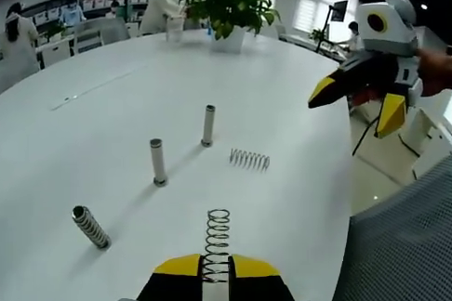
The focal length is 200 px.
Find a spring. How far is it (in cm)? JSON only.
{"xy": [252, 161], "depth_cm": 26.3}
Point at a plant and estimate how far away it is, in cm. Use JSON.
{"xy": [229, 7], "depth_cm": 56.5}
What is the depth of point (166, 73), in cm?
46.9
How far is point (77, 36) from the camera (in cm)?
172.3
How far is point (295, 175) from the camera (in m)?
0.255
